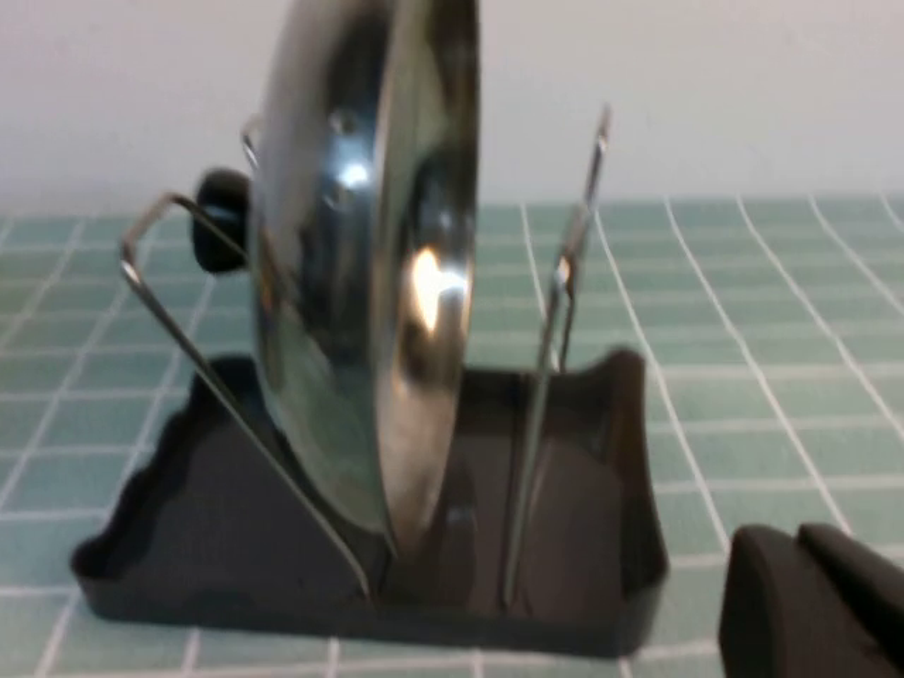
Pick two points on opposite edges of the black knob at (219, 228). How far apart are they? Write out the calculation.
Real span ≈ 3.3 cm
Edges: (217, 273), (223, 169)
Span in pixels = √((223 − 217)² + (273 − 169)²) = 104 px
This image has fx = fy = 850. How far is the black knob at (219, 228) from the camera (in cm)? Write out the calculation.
Depth = focal length × real span / span in pixels = 850 × 3.3 / 104 = 27.0 cm
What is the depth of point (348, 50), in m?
0.18
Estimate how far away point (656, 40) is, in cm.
51.9
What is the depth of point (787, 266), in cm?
51.0
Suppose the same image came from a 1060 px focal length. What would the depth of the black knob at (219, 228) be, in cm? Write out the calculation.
Depth = focal length × real span / span in pixels = 1060 × 3.3 / 104 = 33.6 cm
